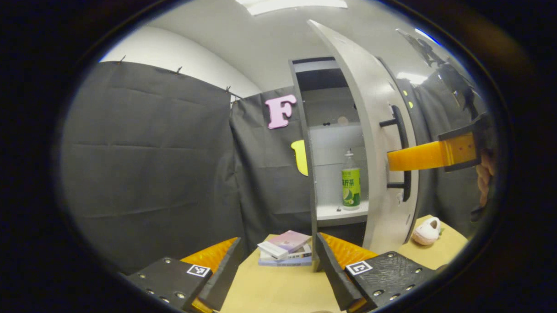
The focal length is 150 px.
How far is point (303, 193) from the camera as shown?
1034 mm

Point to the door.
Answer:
[369, 131]

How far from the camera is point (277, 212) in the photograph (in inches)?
41.36

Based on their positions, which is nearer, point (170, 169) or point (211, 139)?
point (170, 169)

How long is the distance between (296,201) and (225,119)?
3.303ft

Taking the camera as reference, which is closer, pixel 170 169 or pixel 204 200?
pixel 170 169

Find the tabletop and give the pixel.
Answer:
(273, 291)

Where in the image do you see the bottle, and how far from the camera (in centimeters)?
(350, 181), 43.0 centimeters

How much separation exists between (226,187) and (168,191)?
465 mm

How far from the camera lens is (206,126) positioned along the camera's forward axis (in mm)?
1034

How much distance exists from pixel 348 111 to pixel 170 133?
1.068 metres

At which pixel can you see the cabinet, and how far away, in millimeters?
(337, 131), 687 millimeters

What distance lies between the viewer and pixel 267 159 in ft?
3.786

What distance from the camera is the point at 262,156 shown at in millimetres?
1167

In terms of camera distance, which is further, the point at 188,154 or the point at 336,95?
the point at 188,154

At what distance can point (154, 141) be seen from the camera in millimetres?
634

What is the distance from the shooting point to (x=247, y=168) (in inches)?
46.08

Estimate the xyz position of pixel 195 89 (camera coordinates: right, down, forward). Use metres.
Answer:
(-0.679, -0.643, 0.953)

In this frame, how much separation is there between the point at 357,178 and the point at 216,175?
95.5 cm

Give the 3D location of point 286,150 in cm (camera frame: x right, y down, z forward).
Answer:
(6.1, -5.3, 114.0)

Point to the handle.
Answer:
[407, 184]

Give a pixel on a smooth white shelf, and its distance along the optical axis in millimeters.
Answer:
(342, 211), 436 millimeters

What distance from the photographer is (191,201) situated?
0.796 m
